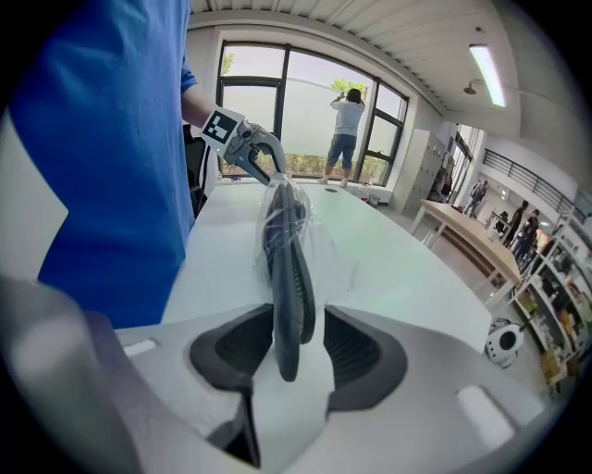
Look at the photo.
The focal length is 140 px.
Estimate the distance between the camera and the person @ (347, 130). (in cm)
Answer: 157 centimeters.
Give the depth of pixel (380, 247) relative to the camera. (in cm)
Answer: 30 centimeters.
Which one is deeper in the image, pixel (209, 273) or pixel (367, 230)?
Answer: Pixel (367, 230).
